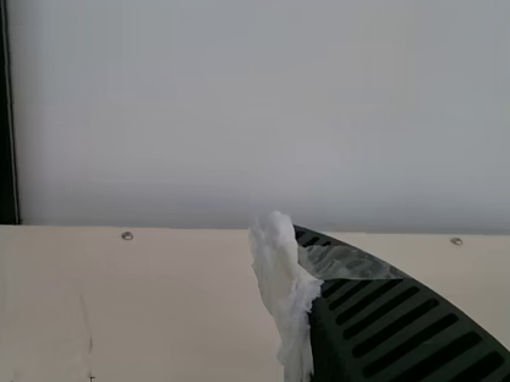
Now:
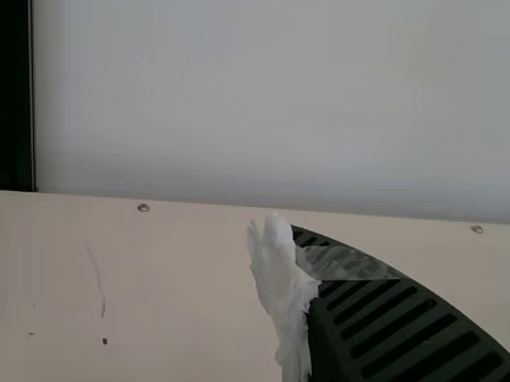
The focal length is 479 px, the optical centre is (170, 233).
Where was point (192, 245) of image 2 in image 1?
[177, 272]
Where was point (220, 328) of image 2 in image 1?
[207, 357]
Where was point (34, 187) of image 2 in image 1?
[18, 220]
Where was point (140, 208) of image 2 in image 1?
[124, 237]
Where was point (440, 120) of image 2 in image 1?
[417, 137]
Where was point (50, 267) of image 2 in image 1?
[36, 302]
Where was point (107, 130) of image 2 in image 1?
[89, 159]
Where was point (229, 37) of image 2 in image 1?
[205, 65]
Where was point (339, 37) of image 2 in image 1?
[313, 61]
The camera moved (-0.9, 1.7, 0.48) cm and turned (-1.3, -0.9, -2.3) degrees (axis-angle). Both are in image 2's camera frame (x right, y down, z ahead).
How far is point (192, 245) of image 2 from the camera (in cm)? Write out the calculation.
Match in image 1: (177, 272)
Lens distortion: small
Without the rotation = (177, 272) rotated by (1.3, 0.9, 2.3) degrees = (183, 261)
Disparity in y = 261 − 245 = 16 px
Pixels from centre = 261 − 233 = 28 px
Depth = (focal length × move down − pixels from centre × move ahead) / disparity = (479 × 1.7 − 28 × 0.48) / 16 = (814.3 − 13.44) / 16 = 800.86 / 16 = 50.1 cm
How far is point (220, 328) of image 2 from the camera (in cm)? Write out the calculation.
Match in image 1: (207, 357)
Lens distortion: small
Without the rotation = (207, 357) rotated by (1.3, 0.9, 2.3) degrees = (210, 347)
Disparity in y = 347 − 328 = 19 px
Pixels from centre = 347 − 233 = 114 px
Depth = (focal length × move down − pixels from centre × move ahead) / disparity = (479 × 1.7 − 114 × 0.48) / 19 = (814.3 − 54.72) / 19 = 759.58 / 19 = 40.0 cm
